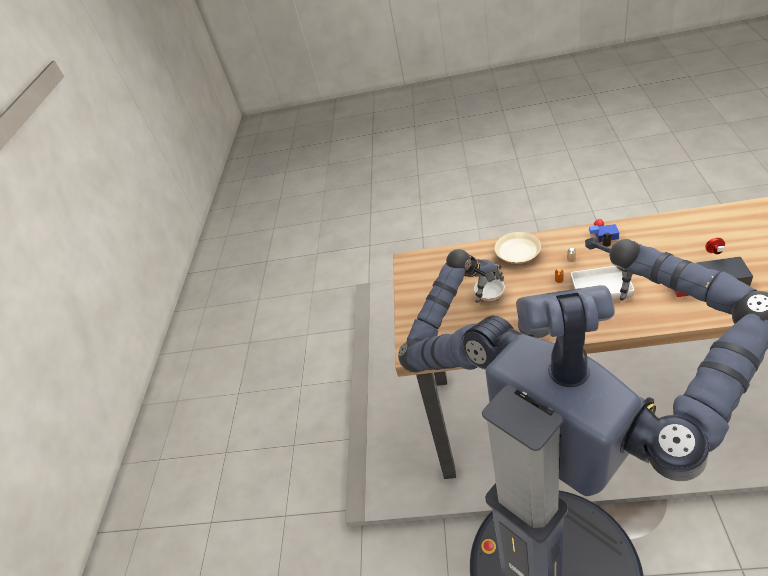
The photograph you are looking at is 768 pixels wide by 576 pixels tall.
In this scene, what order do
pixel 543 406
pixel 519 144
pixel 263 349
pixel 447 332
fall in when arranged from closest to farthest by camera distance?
pixel 543 406
pixel 447 332
pixel 263 349
pixel 519 144

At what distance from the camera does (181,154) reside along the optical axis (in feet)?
12.769

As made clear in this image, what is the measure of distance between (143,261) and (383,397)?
1.574m

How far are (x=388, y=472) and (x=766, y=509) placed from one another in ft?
4.565

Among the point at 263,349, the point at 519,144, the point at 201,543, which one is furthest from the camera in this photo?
the point at 519,144

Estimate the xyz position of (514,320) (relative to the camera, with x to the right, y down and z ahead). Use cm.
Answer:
(41.6, 10.4, 186.7)

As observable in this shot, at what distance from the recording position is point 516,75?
185.01 inches

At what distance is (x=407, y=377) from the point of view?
2.764m

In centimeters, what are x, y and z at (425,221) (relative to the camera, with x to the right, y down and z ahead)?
(25.7, -41.1, 362.3)

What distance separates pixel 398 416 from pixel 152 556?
3.853 ft

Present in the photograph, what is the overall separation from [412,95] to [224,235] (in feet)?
6.539

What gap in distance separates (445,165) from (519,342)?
2901 millimetres

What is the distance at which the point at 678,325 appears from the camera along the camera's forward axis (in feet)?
5.675

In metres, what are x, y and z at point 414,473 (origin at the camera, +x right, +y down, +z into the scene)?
(0.126, 0.765, 2.414)

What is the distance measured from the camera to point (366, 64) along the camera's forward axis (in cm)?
484.6

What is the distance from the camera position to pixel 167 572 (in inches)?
93.26

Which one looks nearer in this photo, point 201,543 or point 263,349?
point 201,543

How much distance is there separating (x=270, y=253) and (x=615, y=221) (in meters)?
2.235

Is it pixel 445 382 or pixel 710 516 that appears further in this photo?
pixel 445 382

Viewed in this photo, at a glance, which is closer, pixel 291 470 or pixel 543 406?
pixel 543 406

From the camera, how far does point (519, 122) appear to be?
4.202 meters

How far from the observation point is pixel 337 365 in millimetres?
2953

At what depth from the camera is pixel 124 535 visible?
2.524 meters
